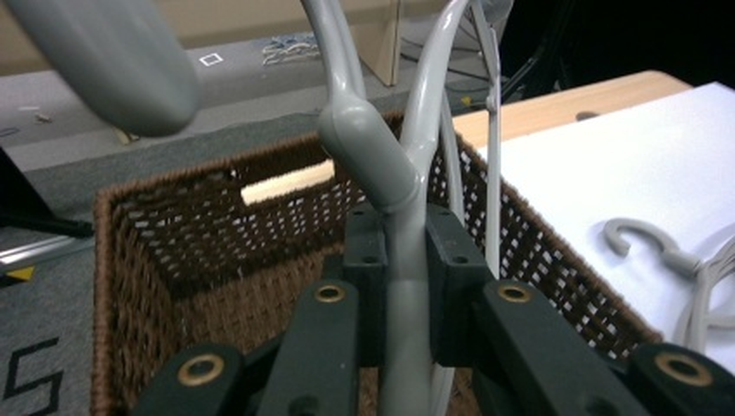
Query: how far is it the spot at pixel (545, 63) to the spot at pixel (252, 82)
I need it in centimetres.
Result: It comes to 137.0 cm.
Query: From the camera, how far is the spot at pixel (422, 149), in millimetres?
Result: 102 mm or so.
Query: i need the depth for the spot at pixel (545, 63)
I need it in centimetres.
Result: Roughly 151.2 cm.
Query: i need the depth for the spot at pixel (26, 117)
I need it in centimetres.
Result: Maybe 165.4 cm.
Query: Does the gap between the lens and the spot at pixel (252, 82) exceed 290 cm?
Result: no
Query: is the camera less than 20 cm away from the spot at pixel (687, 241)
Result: no
